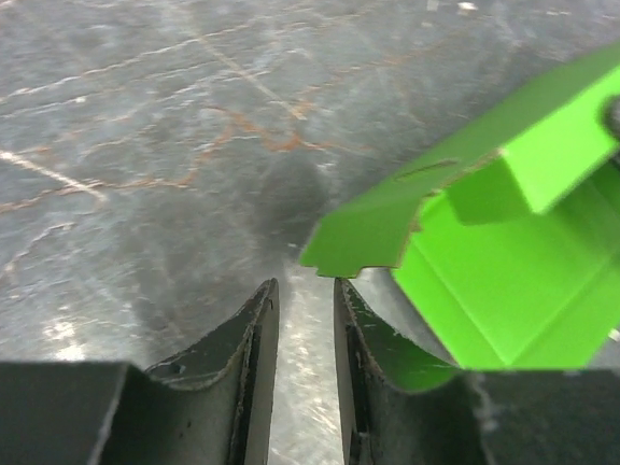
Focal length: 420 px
If you stretched a string from point (461,40) straight to point (173,253), how long would it be? Answer in a sentence. They're about 0.18 m apart.
Compute the norm of the vector from point (45,157) to point (315,326). Answer in a sentence. It comes to 0.12 m.
distance from camera to point (30,178)? Tell me briefly. About 0.15 m from the camera.
Camera-to-point (45,266) range? Answer in a sentence. I'd say 0.15 m.
Do you think point (173,253) or point (461,40) is closer to the camera? Answer in a sentence. It's point (173,253).
Guess how far point (328,368) is from the lens. Tell me briefly. About 0.18 m from the camera.
Which lies at the greater depth: point (315,326) or point (45,157)? Answer in a sentence. Point (315,326) is the more distant one.
